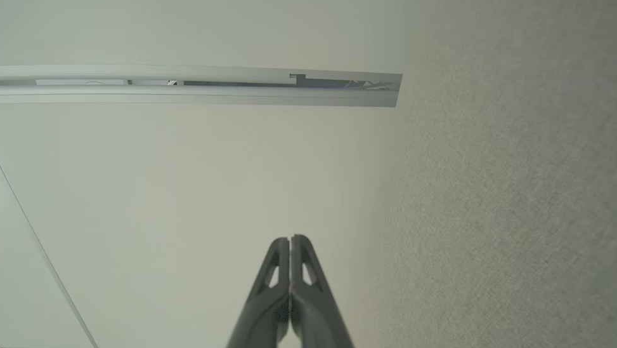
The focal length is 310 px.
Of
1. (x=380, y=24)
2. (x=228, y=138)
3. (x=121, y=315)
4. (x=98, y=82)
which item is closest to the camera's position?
(x=98, y=82)

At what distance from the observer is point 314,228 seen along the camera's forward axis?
859 mm

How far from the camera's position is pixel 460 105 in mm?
263

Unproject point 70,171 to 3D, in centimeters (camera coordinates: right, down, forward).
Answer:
(-59.6, -0.8, 74.5)

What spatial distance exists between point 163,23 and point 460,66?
0.608 metres

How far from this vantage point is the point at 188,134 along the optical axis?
2.441 ft

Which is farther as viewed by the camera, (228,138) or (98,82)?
(228,138)

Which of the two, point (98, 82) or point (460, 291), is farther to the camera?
point (98, 82)

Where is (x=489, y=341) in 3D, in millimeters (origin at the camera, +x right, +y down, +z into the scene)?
(118, 108, 195)

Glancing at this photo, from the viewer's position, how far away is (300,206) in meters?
0.833

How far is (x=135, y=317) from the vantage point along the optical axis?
937 mm

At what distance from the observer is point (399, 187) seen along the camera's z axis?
0.367m

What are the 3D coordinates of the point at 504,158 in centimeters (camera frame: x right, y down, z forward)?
(12.2, -0.9, 20.5)

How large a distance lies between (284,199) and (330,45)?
371 mm

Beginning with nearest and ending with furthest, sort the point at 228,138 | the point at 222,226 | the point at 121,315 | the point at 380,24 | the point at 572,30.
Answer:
the point at 572,30, the point at 380,24, the point at 228,138, the point at 222,226, the point at 121,315

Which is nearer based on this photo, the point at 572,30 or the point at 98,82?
the point at 572,30

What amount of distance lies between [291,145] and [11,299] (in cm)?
95.3

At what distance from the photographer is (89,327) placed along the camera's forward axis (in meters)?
0.932

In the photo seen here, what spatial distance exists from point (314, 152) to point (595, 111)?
640 mm

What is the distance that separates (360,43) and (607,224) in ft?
2.073

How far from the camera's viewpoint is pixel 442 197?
27.0 centimetres

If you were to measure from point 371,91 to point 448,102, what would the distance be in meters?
0.414

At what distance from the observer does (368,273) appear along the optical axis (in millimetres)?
445
